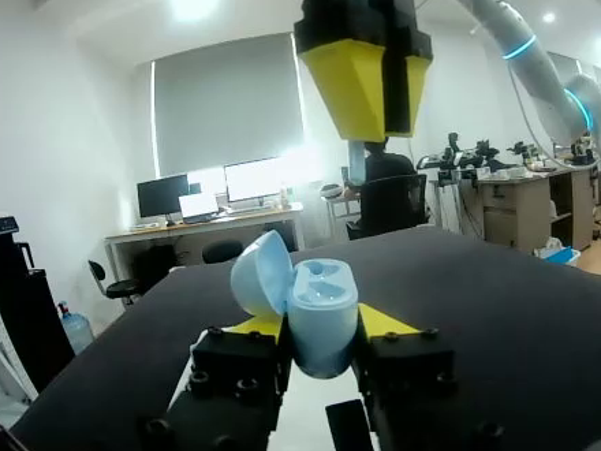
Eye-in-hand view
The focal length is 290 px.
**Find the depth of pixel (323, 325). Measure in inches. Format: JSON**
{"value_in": 3.5}

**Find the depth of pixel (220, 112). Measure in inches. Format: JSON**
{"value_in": 97.9}

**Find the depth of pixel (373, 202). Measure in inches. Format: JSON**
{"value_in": 66.9}

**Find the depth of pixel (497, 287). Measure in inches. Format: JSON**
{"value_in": 11.5}

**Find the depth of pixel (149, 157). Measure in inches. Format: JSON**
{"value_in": 100.2}

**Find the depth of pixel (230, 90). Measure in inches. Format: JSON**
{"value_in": 96.9}

